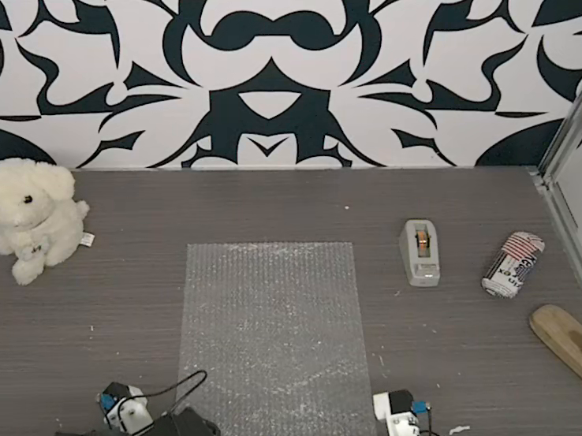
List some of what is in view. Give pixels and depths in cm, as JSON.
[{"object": "grey tape dispenser", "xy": [421, 240], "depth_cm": 105.7}, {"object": "white plush dog toy", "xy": [41, 222], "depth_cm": 99.7}]
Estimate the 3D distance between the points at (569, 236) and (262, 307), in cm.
64.9
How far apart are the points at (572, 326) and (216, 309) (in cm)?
58.2
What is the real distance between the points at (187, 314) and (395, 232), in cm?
41.7
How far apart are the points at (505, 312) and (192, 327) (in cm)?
53.4
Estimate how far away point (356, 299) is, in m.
1.037
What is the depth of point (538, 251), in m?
1.068
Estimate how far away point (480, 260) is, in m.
1.068
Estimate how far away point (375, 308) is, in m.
1.017
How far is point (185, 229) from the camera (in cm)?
113.2
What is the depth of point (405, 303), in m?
1.041
